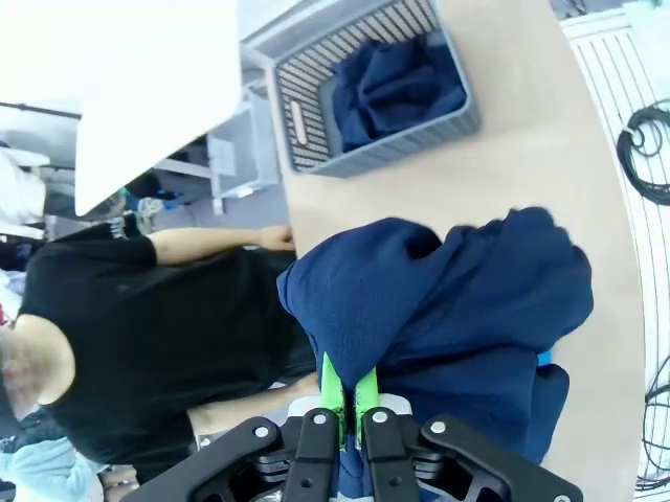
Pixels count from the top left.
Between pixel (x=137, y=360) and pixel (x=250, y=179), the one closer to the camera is pixel (x=137, y=360).
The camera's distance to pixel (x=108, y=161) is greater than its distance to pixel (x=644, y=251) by 745 mm.
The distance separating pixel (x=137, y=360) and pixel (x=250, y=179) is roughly 1583 mm.
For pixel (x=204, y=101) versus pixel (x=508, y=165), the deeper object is pixel (x=204, y=101).
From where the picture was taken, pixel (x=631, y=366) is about 428 mm away.
